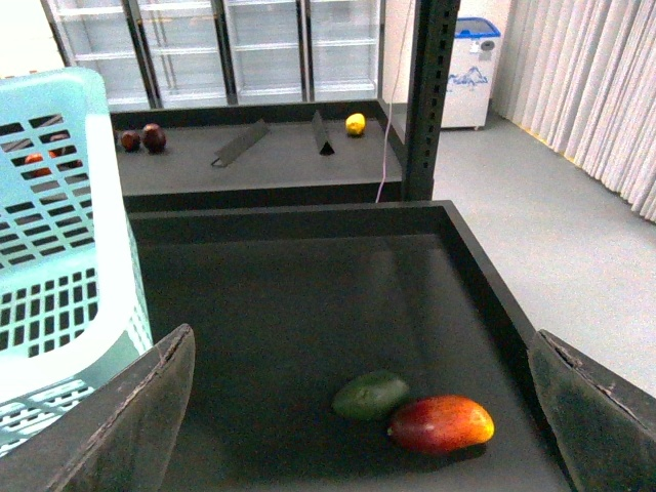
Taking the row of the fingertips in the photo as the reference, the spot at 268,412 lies below it.
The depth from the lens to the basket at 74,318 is 40.4 centimeters.
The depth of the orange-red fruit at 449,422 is 46.2 centimeters.
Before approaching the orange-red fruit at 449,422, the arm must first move 12.9 centimeters right and 33.1 centimeters down.
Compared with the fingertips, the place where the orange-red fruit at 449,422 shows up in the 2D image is lower.
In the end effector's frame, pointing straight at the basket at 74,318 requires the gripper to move down.
